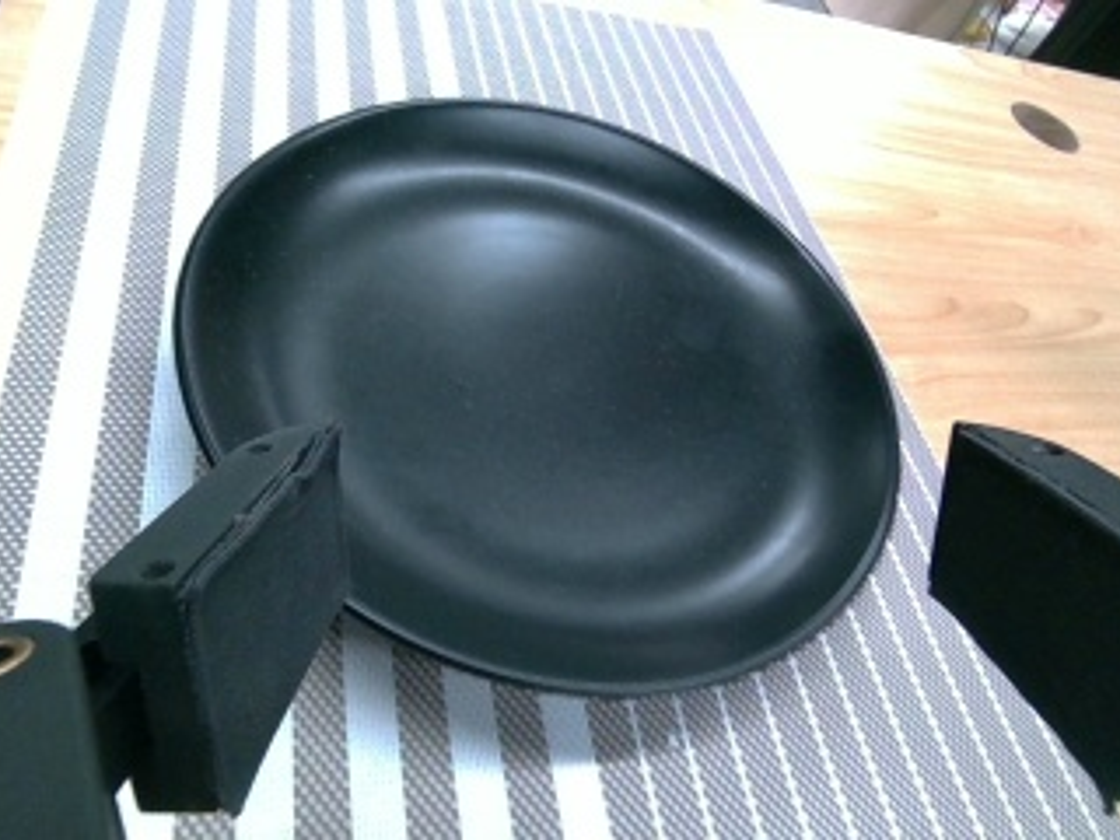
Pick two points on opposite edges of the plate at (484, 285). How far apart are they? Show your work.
True size ≈ 19.9 cm
Edges: (200, 227), (870, 562)
Apparent size = sqrt((870 - 200)^2 + (562 - 227)^2) = 749 px
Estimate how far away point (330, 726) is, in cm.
16.8
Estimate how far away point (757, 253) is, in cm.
27.8
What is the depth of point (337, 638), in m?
0.179
